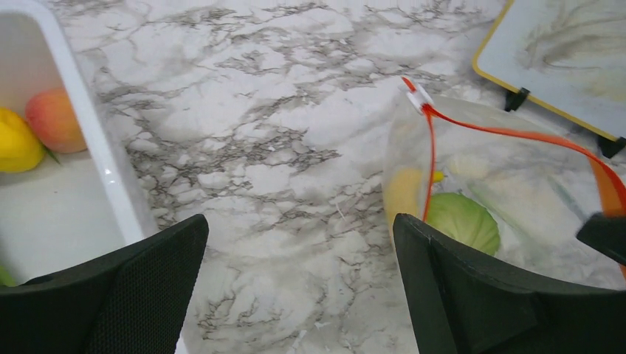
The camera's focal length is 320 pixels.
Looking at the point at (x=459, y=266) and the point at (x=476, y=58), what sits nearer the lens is the point at (x=459, y=266).
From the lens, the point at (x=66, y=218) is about 37 cm away.
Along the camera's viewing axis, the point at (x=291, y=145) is 42 cm out.
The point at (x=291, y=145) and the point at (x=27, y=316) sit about 38 cm from each other.
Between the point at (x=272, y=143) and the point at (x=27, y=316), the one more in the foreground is the point at (x=27, y=316).
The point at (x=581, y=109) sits 44 cm from the camera.
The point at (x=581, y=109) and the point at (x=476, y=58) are 16 cm apart.
